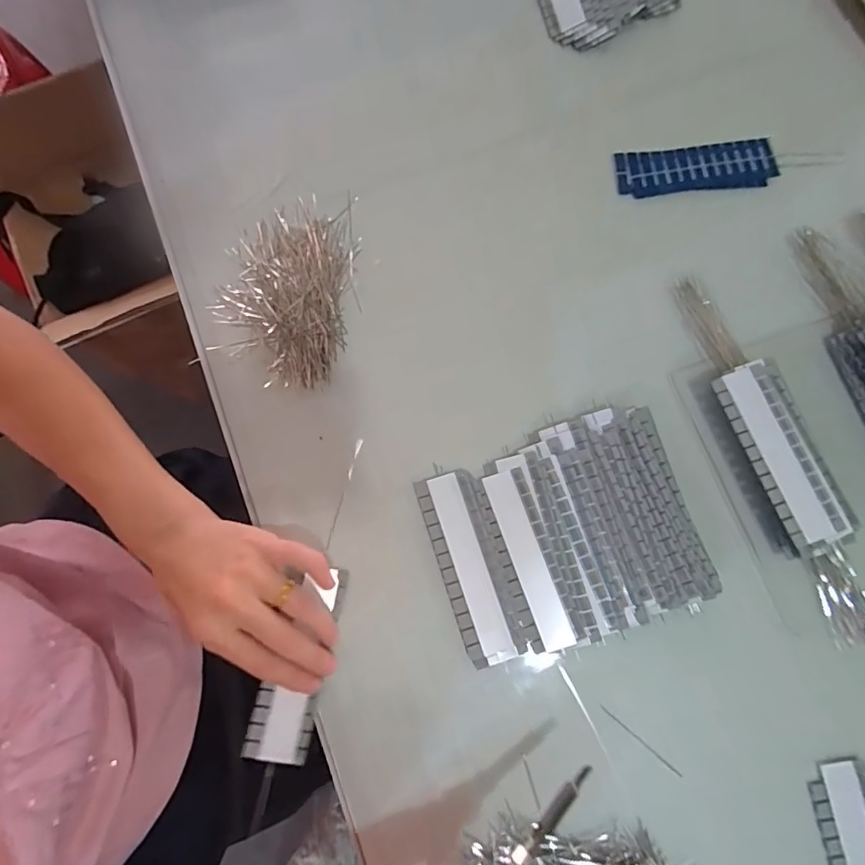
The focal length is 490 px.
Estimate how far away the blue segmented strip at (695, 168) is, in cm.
41.7
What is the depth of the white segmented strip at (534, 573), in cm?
35.0
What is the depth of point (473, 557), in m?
0.346
